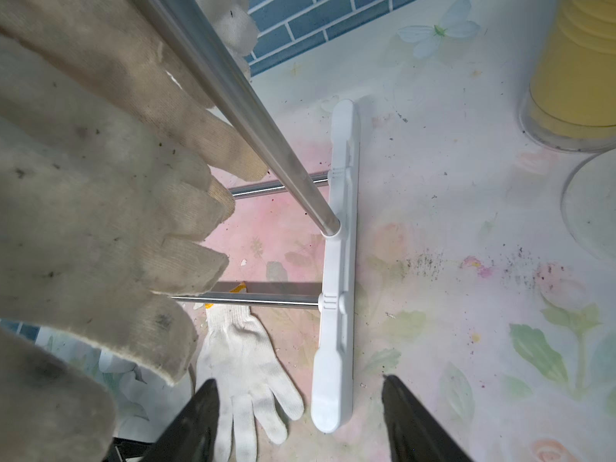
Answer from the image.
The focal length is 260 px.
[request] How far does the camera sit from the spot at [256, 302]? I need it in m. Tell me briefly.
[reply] About 0.359 m from the camera.
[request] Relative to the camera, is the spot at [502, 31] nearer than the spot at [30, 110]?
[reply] nope
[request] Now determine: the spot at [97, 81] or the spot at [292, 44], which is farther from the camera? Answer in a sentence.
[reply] The more distant is the spot at [292, 44].
